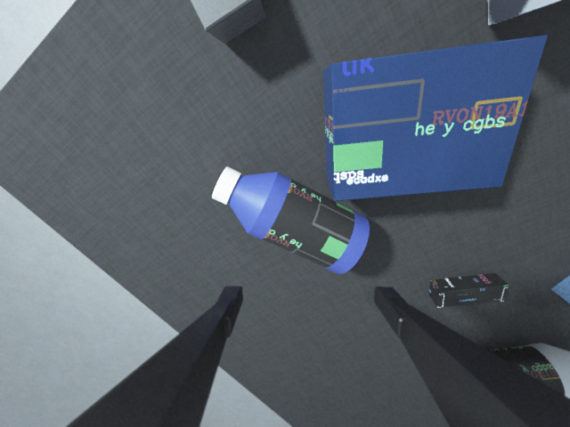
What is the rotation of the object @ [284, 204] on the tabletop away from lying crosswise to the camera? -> About 27°.
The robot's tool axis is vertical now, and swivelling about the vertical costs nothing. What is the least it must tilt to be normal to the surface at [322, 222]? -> About 37°.
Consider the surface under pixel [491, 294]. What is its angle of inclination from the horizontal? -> About 0°.
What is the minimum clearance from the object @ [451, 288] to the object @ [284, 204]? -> About 126 mm.
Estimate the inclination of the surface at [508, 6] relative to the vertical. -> About 0°.
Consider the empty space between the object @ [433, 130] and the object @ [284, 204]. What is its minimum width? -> About 8 mm.
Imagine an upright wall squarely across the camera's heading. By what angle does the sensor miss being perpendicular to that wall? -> About 27°.
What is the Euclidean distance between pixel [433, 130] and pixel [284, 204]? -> About 112 mm.
